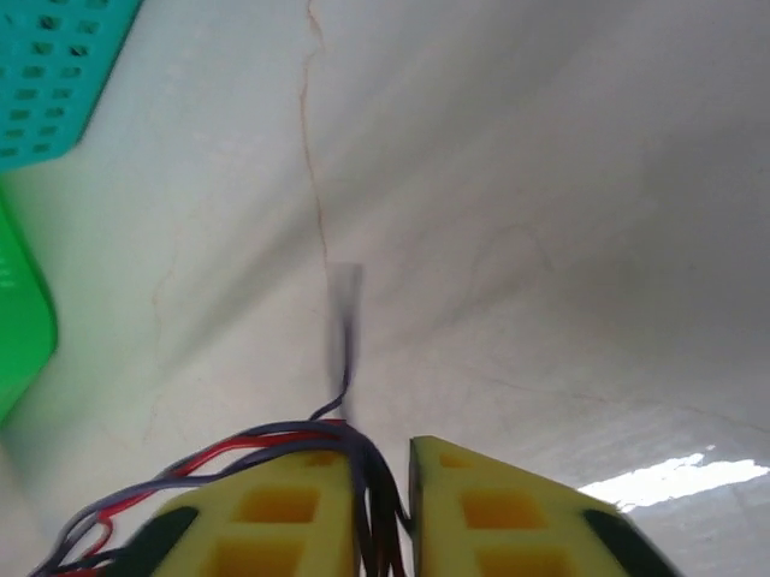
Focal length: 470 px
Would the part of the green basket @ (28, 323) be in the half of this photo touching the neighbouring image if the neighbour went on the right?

no

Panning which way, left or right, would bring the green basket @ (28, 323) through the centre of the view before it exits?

left

